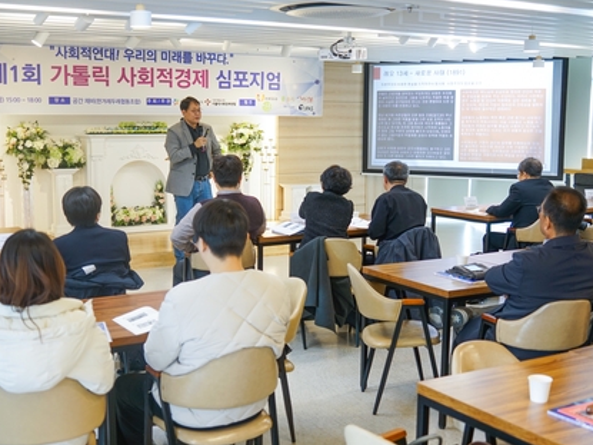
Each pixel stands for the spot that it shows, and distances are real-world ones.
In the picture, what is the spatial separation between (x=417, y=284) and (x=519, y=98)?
6505 millimetres

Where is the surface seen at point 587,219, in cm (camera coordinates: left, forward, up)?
(-294, 788, 3)

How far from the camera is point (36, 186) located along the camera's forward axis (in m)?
9.13

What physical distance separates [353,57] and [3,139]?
13.9 ft

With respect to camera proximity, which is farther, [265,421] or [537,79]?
[537,79]

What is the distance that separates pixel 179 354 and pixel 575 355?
1.49 metres

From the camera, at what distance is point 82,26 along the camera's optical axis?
6.73 m

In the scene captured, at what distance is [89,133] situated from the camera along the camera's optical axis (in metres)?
9.17

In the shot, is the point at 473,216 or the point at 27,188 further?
the point at 27,188

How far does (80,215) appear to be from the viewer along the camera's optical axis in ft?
13.2

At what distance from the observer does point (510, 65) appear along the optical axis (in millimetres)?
10068

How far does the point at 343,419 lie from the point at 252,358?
1555 millimetres

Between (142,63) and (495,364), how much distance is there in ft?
22.8

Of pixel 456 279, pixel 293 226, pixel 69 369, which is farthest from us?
pixel 293 226

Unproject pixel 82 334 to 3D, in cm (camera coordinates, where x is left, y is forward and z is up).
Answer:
(71, 256, -37)

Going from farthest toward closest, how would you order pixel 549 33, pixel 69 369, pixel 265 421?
pixel 549 33 > pixel 265 421 > pixel 69 369

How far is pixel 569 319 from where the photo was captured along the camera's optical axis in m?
3.63

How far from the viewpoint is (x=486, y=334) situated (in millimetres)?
4052

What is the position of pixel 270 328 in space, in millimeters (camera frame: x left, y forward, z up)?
(98, 2933, -402)

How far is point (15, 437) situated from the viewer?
2.50 m

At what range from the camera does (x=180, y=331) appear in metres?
2.78

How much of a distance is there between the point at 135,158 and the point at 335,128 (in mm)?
3005

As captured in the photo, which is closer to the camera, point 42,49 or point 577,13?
point 577,13
